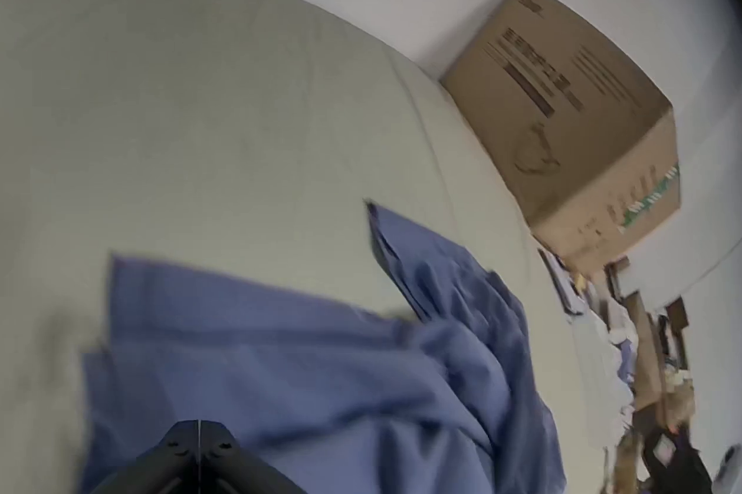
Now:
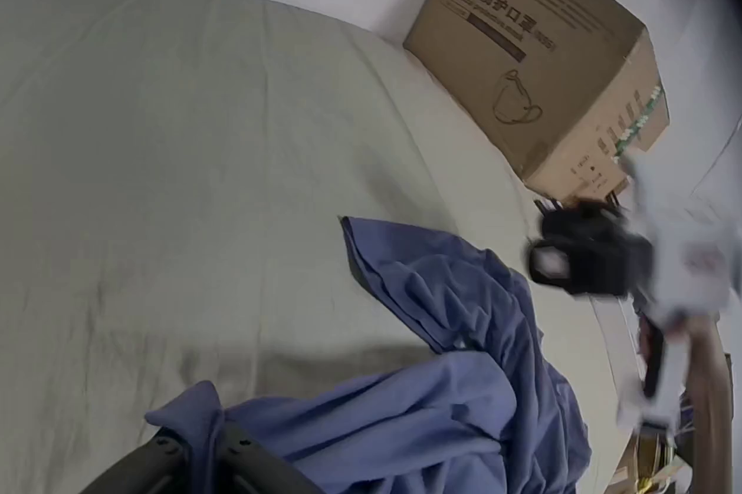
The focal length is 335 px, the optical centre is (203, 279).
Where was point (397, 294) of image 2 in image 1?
[410, 280]
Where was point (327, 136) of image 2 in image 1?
[360, 135]
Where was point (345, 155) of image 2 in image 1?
[374, 155]
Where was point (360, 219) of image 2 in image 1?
[384, 208]
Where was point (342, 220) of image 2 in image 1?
[368, 204]
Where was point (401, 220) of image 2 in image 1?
[418, 224]
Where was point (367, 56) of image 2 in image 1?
[404, 80]
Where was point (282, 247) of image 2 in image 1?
[310, 216]
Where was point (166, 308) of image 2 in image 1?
[194, 240]
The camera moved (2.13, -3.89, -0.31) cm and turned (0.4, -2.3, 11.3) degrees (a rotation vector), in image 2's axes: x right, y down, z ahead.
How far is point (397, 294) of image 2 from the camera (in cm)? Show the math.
In image 1: (410, 280)
Lens distortion: too large to triangulate
Estimated depth ≈ 23.7 cm
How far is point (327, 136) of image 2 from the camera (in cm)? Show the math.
In image 1: (360, 135)
Lens distortion: too large to triangulate
Estimated depth ≈ 33.1 cm
